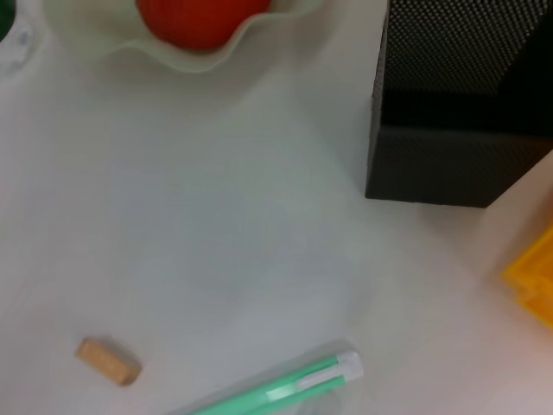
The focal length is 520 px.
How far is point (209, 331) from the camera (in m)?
0.303
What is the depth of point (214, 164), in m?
0.331
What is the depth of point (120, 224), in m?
0.326
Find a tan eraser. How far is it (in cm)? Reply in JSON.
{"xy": [119, 367], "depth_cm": 28.2}
